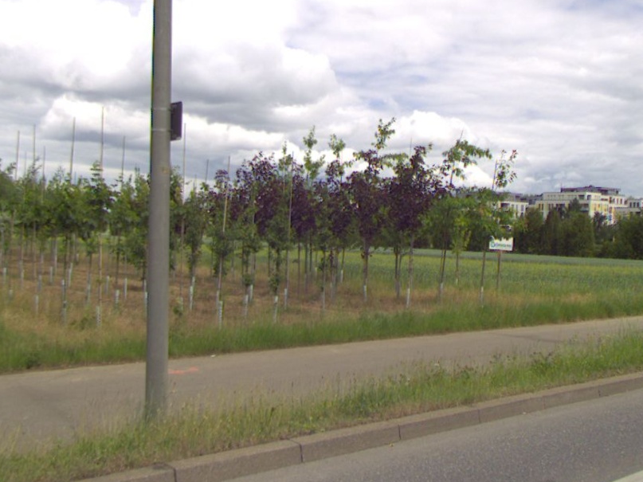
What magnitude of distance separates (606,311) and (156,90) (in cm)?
2002

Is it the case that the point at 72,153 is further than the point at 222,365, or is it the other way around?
the point at 72,153

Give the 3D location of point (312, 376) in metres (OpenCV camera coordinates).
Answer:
(-0.13, 1.87, 11.33)

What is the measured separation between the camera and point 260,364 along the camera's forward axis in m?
12.4

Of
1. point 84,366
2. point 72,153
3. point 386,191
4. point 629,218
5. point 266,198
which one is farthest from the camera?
point 629,218

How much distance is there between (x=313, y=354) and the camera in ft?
45.0

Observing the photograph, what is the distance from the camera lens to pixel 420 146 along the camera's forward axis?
24.2 meters

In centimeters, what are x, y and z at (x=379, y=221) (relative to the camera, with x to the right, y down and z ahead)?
(191, -62, 2607)

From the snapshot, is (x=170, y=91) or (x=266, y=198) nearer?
(x=170, y=91)

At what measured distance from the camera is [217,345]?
1391 centimetres

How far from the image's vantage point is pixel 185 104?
6.34m

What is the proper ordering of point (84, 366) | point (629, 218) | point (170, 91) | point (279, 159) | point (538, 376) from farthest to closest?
point (629, 218) > point (279, 159) > point (84, 366) > point (538, 376) > point (170, 91)

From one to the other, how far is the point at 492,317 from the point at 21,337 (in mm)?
11165

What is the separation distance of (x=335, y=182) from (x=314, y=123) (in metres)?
5.16

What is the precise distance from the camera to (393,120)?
29.2 metres

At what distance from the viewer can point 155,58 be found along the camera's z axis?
630cm

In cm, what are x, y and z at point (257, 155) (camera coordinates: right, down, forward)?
(-240, -306, 2957)

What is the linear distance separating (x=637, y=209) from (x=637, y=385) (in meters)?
71.3

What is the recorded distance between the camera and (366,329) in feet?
54.8

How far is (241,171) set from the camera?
31.3 m

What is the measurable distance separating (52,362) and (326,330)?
5788 mm

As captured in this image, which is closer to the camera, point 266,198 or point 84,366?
point 84,366

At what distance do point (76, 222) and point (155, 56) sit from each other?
12310mm
